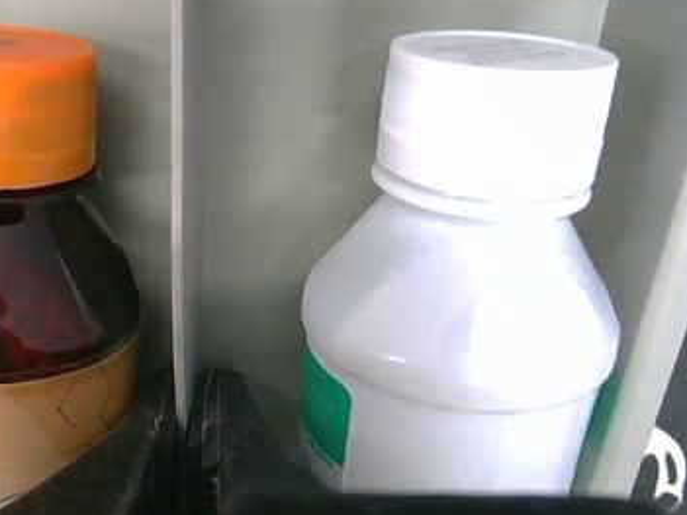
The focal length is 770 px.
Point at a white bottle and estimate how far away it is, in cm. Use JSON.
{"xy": [460, 324], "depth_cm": 11.7}
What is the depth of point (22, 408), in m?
0.121
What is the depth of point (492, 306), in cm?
11.7
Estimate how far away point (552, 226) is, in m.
0.119
